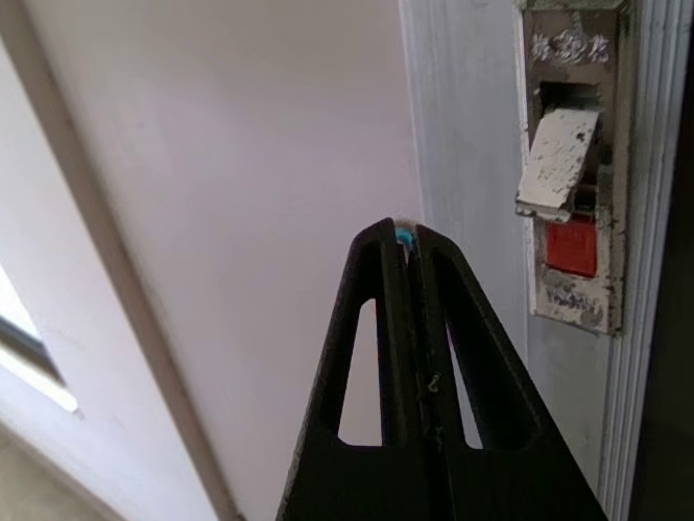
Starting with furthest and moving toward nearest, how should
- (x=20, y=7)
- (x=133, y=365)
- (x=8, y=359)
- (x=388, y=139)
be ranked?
1. (x=8, y=359)
2. (x=133, y=365)
3. (x=20, y=7)
4. (x=388, y=139)

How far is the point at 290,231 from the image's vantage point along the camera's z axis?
0.641 m

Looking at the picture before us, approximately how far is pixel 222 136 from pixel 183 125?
54 millimetres

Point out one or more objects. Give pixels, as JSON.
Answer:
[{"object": "latch", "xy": [574, 198]}]

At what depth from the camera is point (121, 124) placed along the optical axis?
732mm

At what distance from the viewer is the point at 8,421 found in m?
2.019

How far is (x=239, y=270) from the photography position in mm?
744

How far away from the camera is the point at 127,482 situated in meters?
1.503

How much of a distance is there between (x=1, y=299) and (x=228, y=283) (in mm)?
1134

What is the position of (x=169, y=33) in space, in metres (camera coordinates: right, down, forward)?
(-0.154, -0.196, 0.588)

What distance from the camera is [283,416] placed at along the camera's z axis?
87.7cm

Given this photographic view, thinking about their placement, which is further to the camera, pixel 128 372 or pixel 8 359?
pixel 8 359

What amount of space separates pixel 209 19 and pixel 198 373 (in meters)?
0.576

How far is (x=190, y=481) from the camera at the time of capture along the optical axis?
1.198 meters

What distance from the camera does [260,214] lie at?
2.160ft

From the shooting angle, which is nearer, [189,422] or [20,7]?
[20,7]

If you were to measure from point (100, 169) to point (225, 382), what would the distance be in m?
0.330

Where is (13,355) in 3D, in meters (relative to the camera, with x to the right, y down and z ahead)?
(-0.816, 0.231, 1.655)
